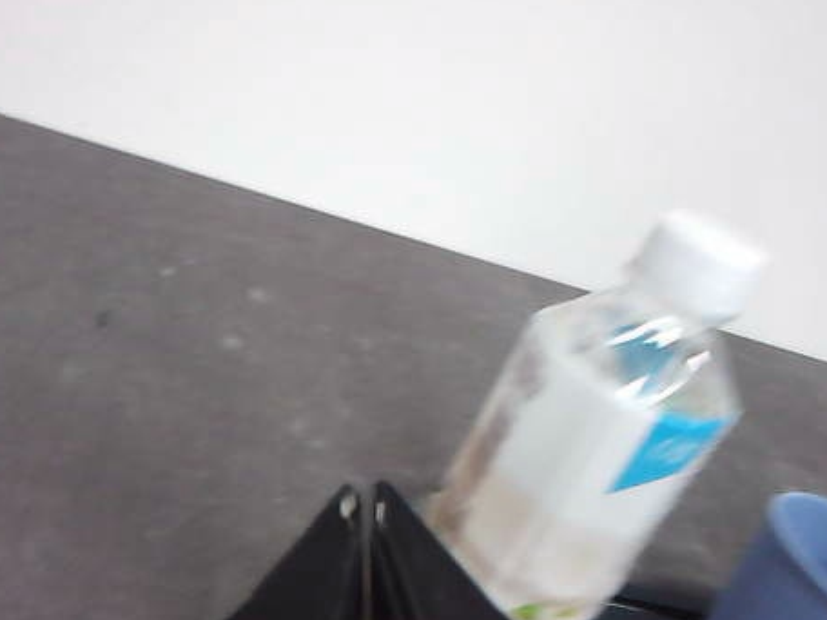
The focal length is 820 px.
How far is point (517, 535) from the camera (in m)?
0.241
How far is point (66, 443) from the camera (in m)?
0.376
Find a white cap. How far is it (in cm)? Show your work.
Location: (699, 265)
Edge pixels: (648, 237), (748, 294)
Span in pixels = sqrt((748 - 648)^2 + (294 - 237)^2) = 115 px
Real span: about 3.0 cm
Depth = focal length * real span / span in pixels = 820 * 3.0 / 115 = 21.4 cm
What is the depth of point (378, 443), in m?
0.468
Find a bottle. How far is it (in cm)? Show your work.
Location: (610, 405)
Edge pixels: (512, 351), (691, 476)
Span in pixels = sqrt((691 - 512)^2 + (476 - 351)^2) = 218 px
Real span: about 6.0 cm
Depth = focal length * real span / span in pixels = 820 * 6.0 / 218 = 22.6 cm
